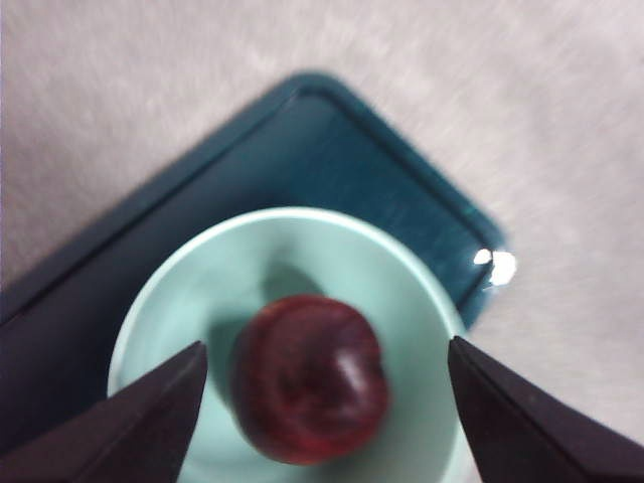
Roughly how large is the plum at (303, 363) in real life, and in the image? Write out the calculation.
Actual size ≈ 6.0 cm
Endpoints: (289, 297), (325, 459)
Size in pixels = √((325 - 289)² + (459 - 297)²) = 166 px
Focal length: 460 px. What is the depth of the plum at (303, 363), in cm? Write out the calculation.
Depth = focal length × actual size / size in pixels = 460 × 6.0 / 166 = 16.6 cm
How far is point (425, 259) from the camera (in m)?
0.246
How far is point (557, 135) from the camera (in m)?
0.306
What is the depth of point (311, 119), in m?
0.258
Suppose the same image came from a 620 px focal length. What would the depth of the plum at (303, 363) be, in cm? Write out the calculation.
Depth = focal length × actual size / size in pixels = 620 × 6.0 / 166 = 22.4 cm
